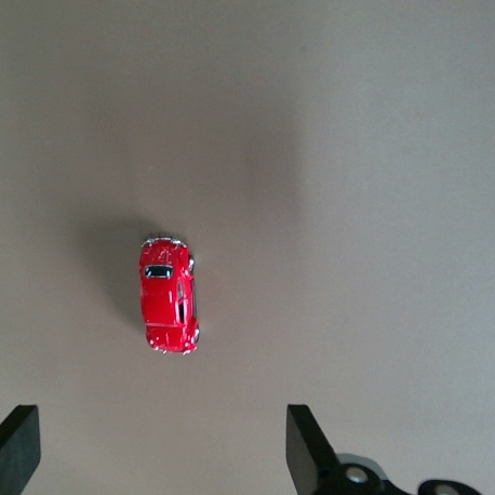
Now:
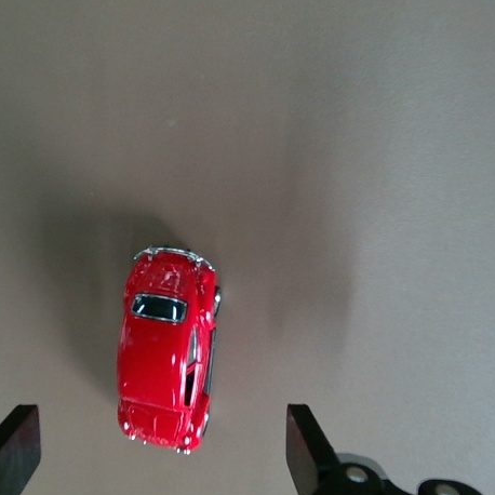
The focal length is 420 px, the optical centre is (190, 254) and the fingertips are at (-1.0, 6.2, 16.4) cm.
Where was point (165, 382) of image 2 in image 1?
[168, 312]
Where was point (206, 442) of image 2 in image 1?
[201, 347]
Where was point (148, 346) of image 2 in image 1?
[156, 293]
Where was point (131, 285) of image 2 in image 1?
[142, 261]
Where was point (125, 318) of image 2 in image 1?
[141, 280]
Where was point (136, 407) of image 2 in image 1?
[155, 329]
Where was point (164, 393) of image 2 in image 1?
[169, 318]
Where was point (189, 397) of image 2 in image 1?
[182, 317]
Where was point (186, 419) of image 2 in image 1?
[184, 332]
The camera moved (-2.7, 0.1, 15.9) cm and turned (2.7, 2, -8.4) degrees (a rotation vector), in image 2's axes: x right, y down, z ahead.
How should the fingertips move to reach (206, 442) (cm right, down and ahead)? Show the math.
In image 1: (201, 347)
Lens distortion: small
Without the rotation = (201, 347) rotated by (-2.7, -2, 8.4) degrees = (171, 367)
Disparity in y = 367 - 442 = -75 px
Pixels from centre = 367 - 254 = 113 px
Depth = (focal length · move down - pixels from centre · move ahead) / disparity = (420 · 0.1 - 113 · 15.9) / (-75) = (42 - 1796.7) / (-75) = -1754.7 / (-75) = 23.4 cm
Right of the camera = (x - centre x) · depth / focal length = (206 - 190) · 23.4 / 420 = 0.9 cm
Down from the camera = (y - centre y) · depth / focal length = (442 - 254) · 23.4 / 420 = 10.5 cm
Offset = (right, down, depth) - fingertips = (0.9, 10.5, 23.4) - (-1.0, 6.2, 16.4) = (1.9, 4.3, 7.0) cm
Would the fingertips close on that exact spot? no
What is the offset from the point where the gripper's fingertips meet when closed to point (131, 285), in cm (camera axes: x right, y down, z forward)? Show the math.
In image 1: (142, 261)
Lens distortion: small, but the shift is too small to rely on once the turn is undone
Estimated depth ≈ 20.1 cm
Right of the camera = (x - centre x) · depth / focal length = (131 - 190) · 20.1 / 420 = -2.8 cm
Down from the camera = (y - centre y) · depth / focal length = (285 - 254) · 20.1 / 420 = 1.5 cm
Offset = (right, down, depth) - fingertips = (-2.8, 1.5, 20.1) - (-1.0, 6.2, 16.4) = (-1.8, -4.7, 3.7) cm
Would the fingertips close on that exact spot? no
